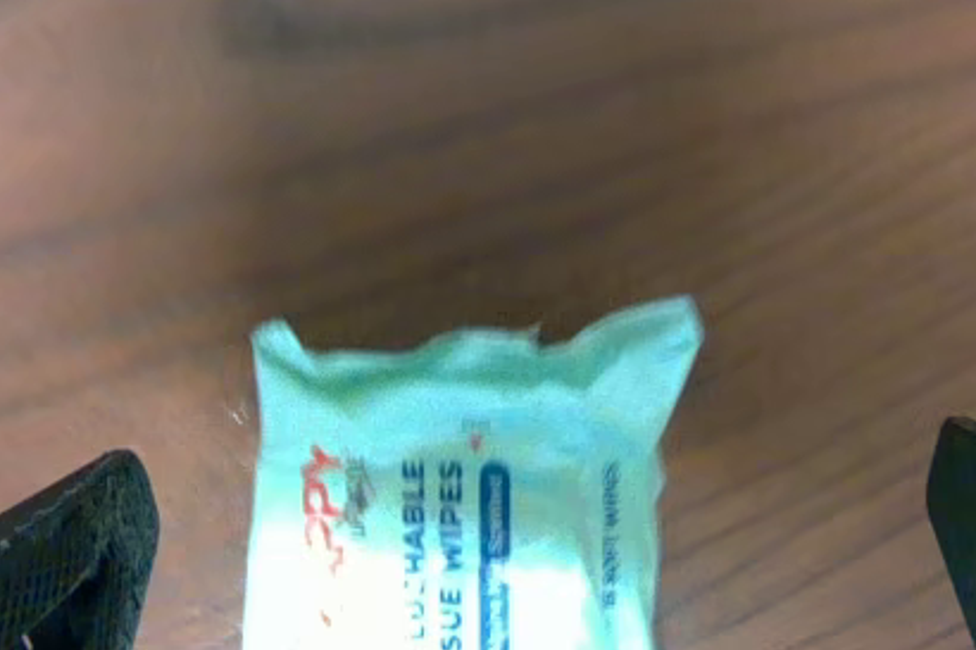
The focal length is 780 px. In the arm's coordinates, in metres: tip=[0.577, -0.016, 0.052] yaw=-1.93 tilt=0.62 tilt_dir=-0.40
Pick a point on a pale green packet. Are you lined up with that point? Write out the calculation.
Pale green packet: at (458, 486)
Spot straight below the gripper: (514, 460)
Gap right in the picture ~ -0.011 m
Gap up in the picture ~ -0.004 m
Picture right, in the arm's axes = (cos(yaw), sin(yaw)) = (cos(-1.93), sin(-1.93)) = (-0.352, -0.936)
Picture up, in the arm's axes = (-sin(yaw), cos(yaw)) = (0.936, -0.352)
Move = gap right * picture right + gap up * picture up = -0.011 * (-0.352, -0.936) + (-0.004) * (0.936, -0.352) = (0.000, 0.012) m
Goal = tip + move = (0.577, -0.016) + (0.000, 0.012) = (0.577, -0.004) m
Length of the move = sqrt(0.000**2 + 0.012**2) = 0.012 m
Lined up (within 0.02 m)? 0.012 < 0.02, so yes
